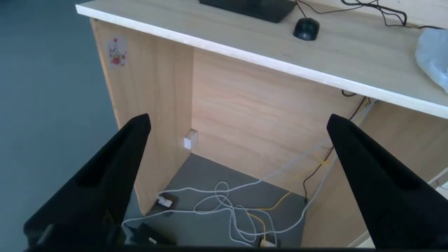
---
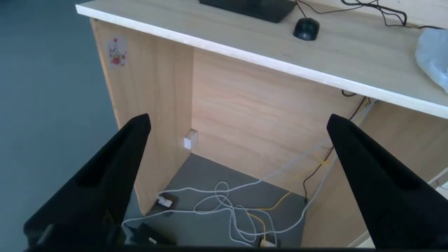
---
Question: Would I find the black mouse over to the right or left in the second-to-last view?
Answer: right

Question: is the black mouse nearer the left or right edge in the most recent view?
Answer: right

